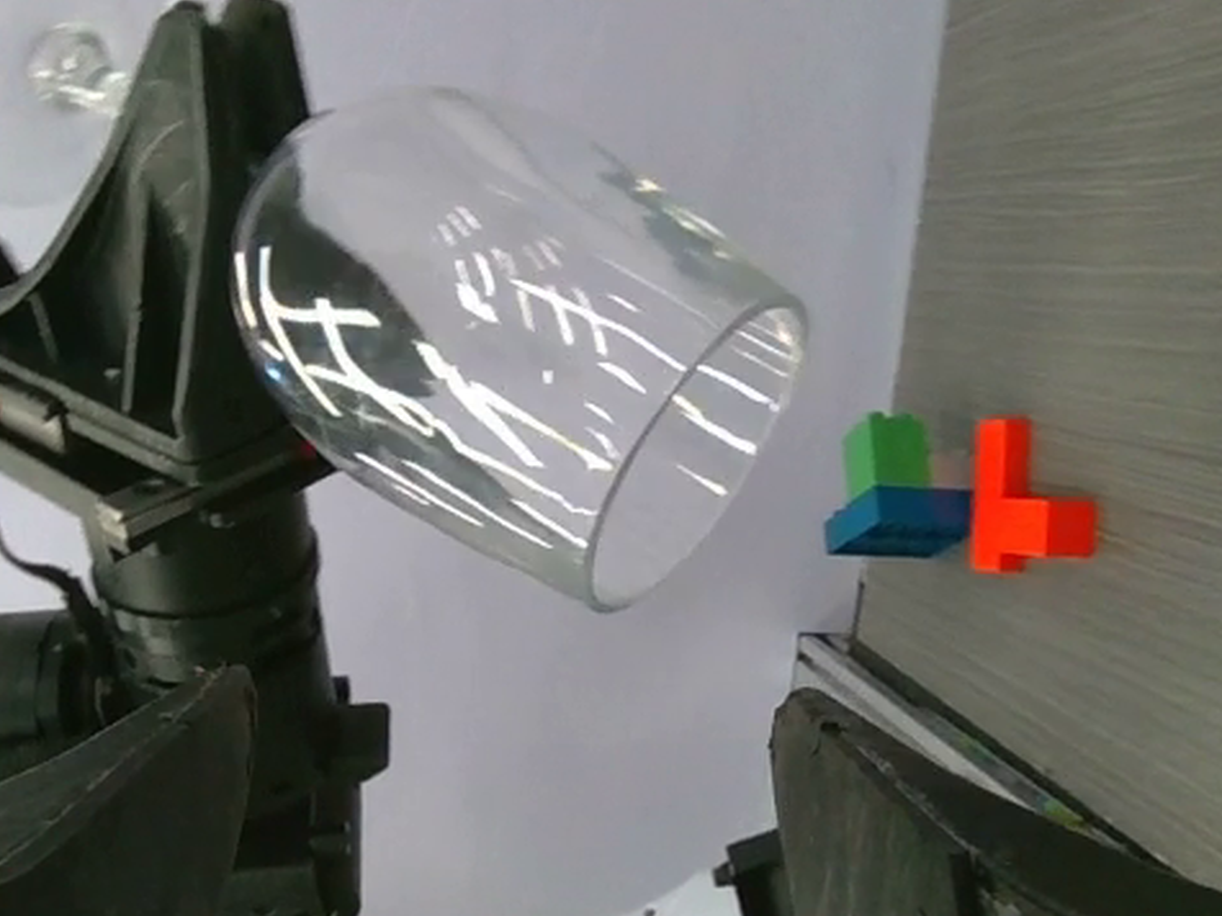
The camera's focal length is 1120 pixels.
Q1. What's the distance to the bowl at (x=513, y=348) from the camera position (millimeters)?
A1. Its depth is about 164 millimeters.

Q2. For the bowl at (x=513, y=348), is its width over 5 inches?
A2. No.

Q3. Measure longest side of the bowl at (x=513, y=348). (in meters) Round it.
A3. Somewhere around 0.10 meters.

